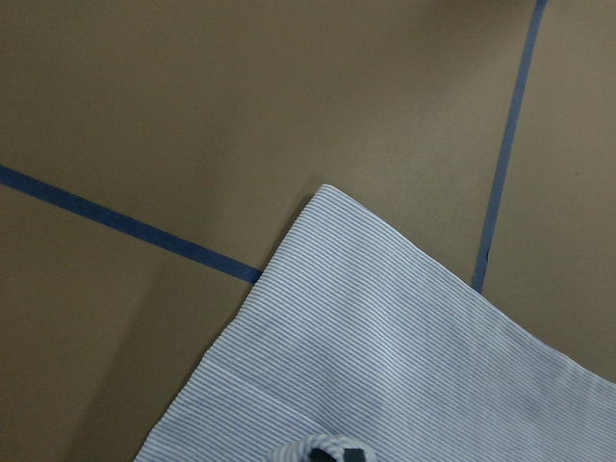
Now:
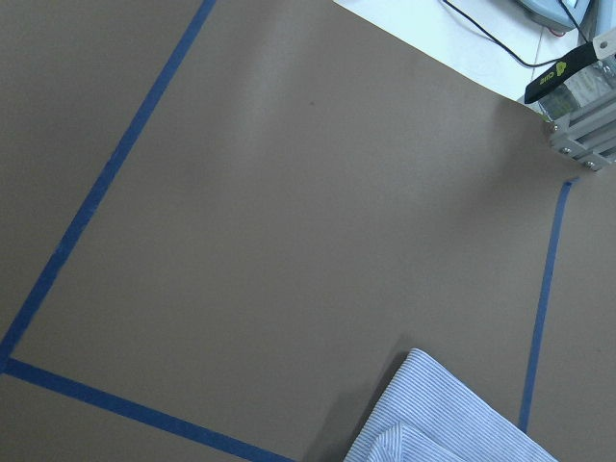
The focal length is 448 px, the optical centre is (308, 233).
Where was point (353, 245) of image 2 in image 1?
[290, 31]
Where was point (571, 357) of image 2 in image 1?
[544, 175]
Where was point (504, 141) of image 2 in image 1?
out of view
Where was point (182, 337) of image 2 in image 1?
[79, 106]
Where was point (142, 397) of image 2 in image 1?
[29, 166]
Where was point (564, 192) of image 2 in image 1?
[541, 4]
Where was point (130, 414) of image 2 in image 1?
[14, 182]
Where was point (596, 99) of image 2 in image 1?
out of view
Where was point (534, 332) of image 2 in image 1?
[502, 145]
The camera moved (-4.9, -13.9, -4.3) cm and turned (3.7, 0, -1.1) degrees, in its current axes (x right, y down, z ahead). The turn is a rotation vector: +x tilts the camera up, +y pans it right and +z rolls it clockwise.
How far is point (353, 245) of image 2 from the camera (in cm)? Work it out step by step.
Same point in image 1: (290, 31)
Lens distortion: small
Corrected for the turn = (290, 31) rotated by (-3.7, 0, 1.1) degrees = (294, 65)
Shift in y = 65 - 245 = -180 px
Pixels from centre = 65 - 233 = -168 px
Depth = (focal length * move down - pixels from centre * move ahead) / shift = (448 * (-13.9) - (-168) * (-4.3)) / (-180) = (-6227.2 - 722.4) / (-180) = -6949.6 / (-180) = 38.6 cm
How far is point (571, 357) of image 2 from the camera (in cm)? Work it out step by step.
Same point in image 1: (544, 175)
Lens distortion: small
Corrected for the turn = (544, 175) rotated by (-3.7, 0, 1.1) degrees = (543, 209)
Shift in y = 209 - 357 = -148 px
Pixels from centre = 209 - 233 = -24 px
Depth = (focal length * move down - pixels from centre * move ahead) / shift = (448 * (-13.9) - (-24) * (-4.3)) / (-148) = (-6227.2 - 103.2) / (-148) = -6330.4 / (-148) = 42.8 cm
